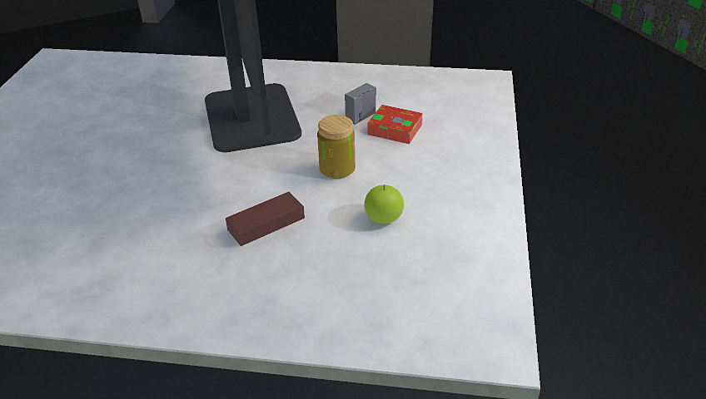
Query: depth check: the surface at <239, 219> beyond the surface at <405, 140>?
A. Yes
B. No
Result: B
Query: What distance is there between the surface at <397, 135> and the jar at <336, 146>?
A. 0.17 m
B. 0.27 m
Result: A
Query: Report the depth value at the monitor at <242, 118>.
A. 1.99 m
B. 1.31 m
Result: B
